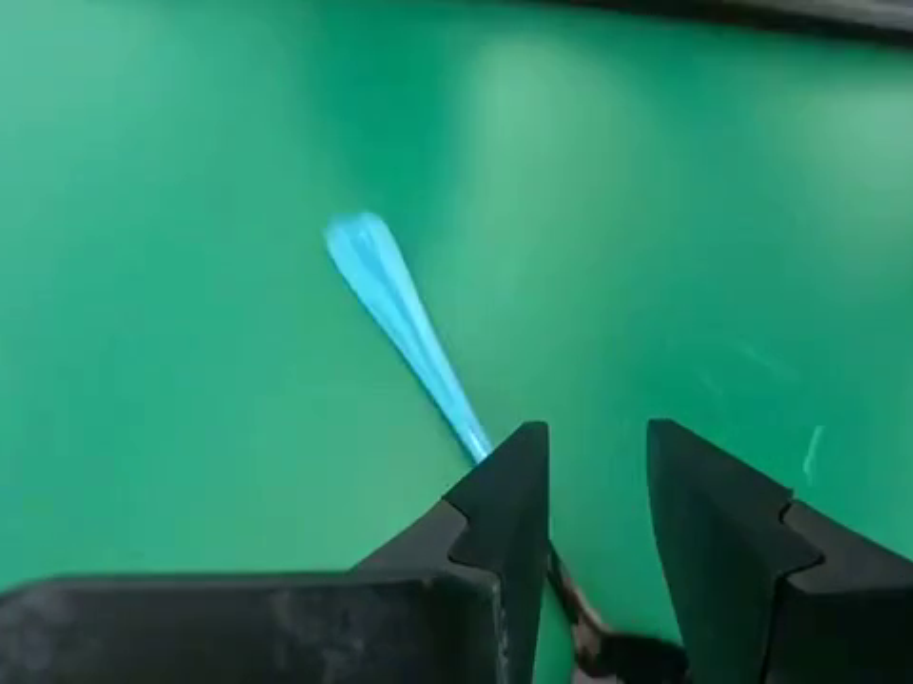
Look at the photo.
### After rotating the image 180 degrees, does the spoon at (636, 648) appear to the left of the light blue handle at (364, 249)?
yes

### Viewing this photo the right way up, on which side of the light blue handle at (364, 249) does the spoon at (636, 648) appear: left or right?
right

